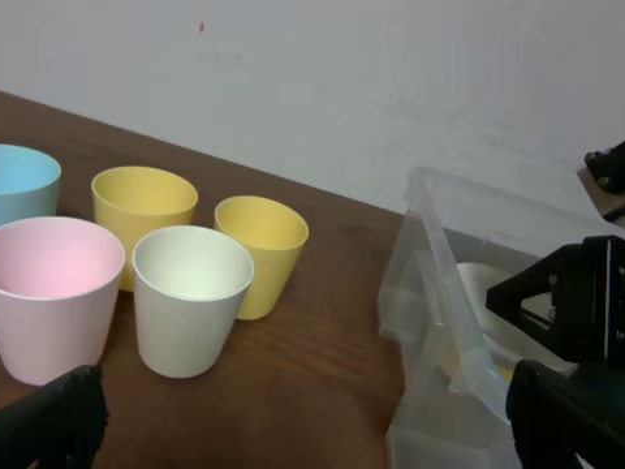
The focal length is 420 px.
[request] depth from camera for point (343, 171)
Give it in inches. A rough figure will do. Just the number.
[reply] 24
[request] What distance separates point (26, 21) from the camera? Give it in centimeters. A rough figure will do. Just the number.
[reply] 57
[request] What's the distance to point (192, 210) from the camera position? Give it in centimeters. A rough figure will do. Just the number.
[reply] 32
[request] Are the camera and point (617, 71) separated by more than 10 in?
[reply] Yes
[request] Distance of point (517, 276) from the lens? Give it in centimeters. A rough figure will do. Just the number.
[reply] 29
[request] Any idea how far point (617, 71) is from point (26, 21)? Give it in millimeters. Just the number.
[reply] 773
